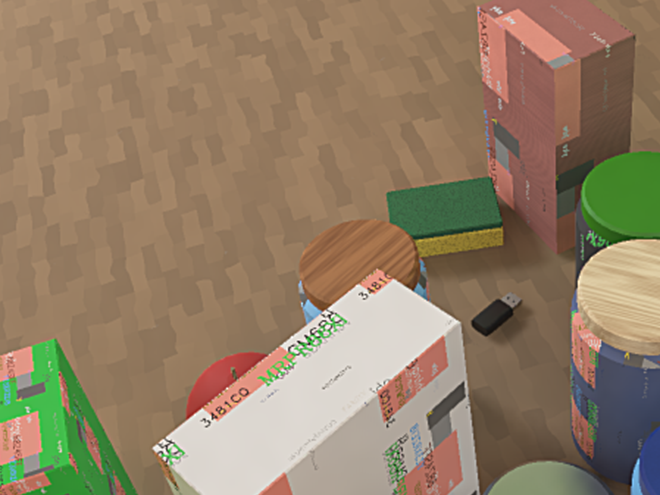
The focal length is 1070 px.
The box at pixel <335, 457> and the surface at <572, 159>: which one is nearer to the camera? Reply in plain English.
The box at pixel <335, 457> is closest.

The surface at <637, 376> and the surface at <525, 454>: which one is nearer to the camera? Reply in plain English.
The surface at <637, 376> is closest.

The plug at pixel <496, 315> and the surface at <65, 365>: which one is nearer to the camera? Reply in plain English.
The surface at <65, 365> is closest.

The surface at <504, 301> and the surface at <491, 494>: which one is nearer to the camera? Reply in plain English.
The surface at <491, 494> is closest.

Can you measure the surface at <504, 301> to the surface at <525, 454>? Reply in plain English.
Best guess: 12.8cm.

What's the range from the camera to the surface at <540, 190>? Reply in plain English.
Approximately 79.0cm.

Based on this photo, what's the distance between the surface at <65, 365> and the plug at pixel <496, 315>? Reply in plain English.
Looks like 31.9cm.

